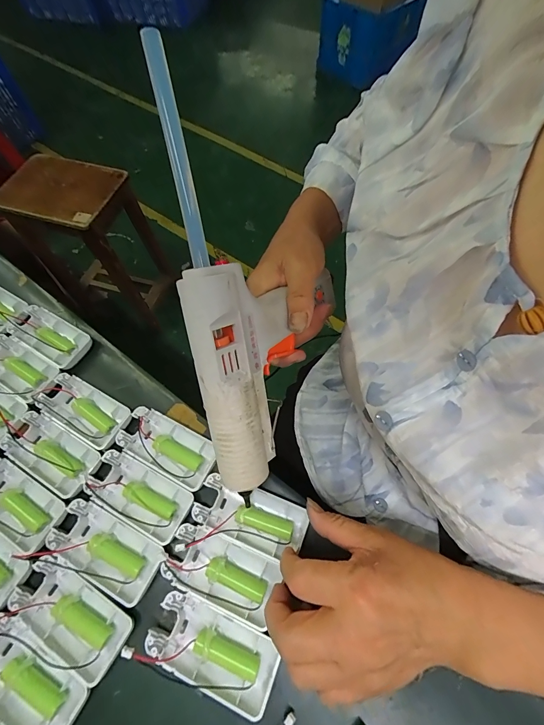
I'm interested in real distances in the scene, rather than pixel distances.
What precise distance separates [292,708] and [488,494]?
210 millimetres

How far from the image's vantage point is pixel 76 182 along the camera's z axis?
0.79 metres

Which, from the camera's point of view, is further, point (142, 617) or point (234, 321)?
point (142, 617)

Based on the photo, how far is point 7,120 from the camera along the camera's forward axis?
1.13m

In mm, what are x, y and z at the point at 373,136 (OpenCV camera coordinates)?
(81, -179, 261)

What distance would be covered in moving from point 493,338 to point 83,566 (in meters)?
0.34

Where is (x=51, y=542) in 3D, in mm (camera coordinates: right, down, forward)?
(-181, 148, 271)

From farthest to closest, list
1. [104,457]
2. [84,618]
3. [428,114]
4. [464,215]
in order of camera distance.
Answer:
[104,457] → [84,618] → [428,114] → [464,215]

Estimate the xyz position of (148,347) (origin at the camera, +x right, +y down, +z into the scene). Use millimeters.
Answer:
(-416, -51, 1110)

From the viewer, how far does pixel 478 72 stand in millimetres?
182

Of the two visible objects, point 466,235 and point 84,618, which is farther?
point 84,618

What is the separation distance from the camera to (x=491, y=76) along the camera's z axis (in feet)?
0.58

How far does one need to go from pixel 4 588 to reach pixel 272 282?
1.068 feet

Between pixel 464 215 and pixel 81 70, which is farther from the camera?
pixel 81 70

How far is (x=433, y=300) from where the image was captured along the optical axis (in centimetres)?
22.1

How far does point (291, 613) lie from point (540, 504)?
0.537 ft

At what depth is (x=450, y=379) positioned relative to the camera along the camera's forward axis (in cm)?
21.3

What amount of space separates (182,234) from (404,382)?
1378mm

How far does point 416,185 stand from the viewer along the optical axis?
0.697 feet

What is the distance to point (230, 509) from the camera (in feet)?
0.96

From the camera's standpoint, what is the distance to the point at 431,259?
0.674 feet

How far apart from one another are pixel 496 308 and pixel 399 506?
0.696ft

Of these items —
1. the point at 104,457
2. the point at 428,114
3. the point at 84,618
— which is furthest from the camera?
the point at 104,457
